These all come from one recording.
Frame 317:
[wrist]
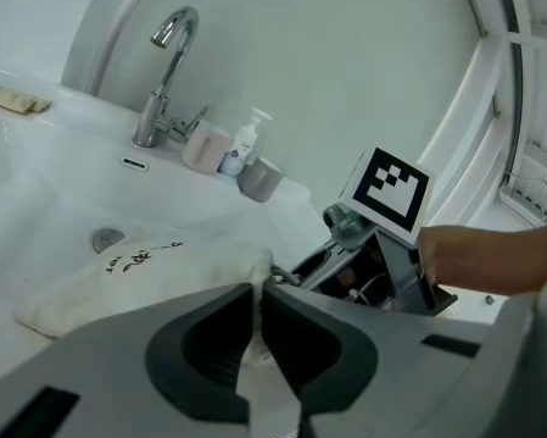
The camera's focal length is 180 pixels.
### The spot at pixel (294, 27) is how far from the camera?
39.0 centimeters

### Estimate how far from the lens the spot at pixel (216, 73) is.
41.4 centimeters

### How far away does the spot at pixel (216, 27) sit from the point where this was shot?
33.0 centimeters

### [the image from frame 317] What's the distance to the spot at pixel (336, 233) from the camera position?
18.1 centimeters

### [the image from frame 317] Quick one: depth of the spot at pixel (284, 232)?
41.9 centimeters

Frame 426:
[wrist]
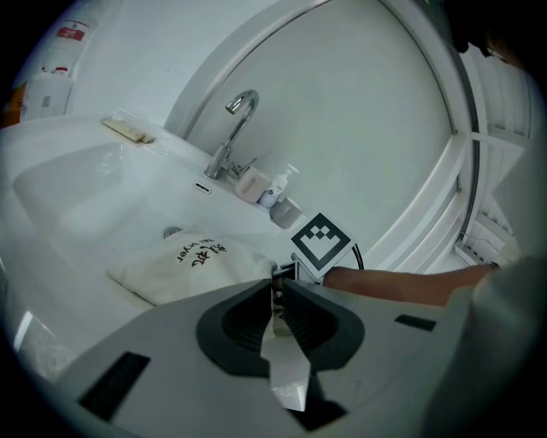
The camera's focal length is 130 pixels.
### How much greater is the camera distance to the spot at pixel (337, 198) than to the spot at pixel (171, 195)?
39.6 centimeters

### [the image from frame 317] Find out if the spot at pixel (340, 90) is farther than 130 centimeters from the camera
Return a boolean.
false

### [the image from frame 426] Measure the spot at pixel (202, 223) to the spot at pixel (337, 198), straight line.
69.6 centimeters

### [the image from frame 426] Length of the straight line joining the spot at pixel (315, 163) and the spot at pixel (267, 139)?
25.7 centimeters

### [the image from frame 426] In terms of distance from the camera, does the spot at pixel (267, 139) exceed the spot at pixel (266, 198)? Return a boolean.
true

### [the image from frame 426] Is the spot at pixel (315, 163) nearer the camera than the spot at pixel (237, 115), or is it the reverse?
the spot at pixel (237, 115)

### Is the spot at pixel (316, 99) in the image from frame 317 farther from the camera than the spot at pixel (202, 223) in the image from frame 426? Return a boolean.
true

